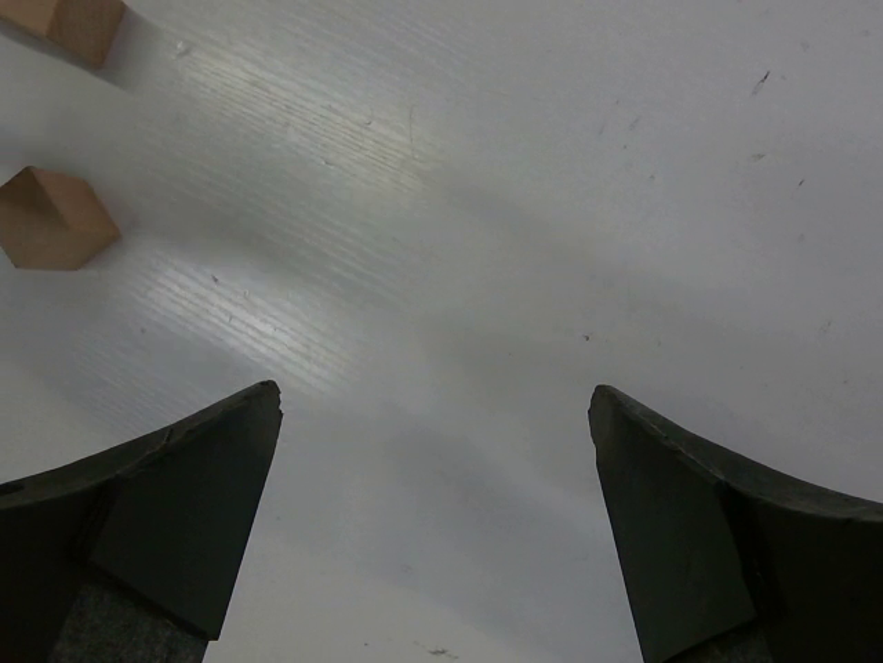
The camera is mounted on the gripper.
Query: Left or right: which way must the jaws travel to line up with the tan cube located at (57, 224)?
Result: Left
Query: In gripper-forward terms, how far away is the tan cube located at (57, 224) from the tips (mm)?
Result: 85 mm
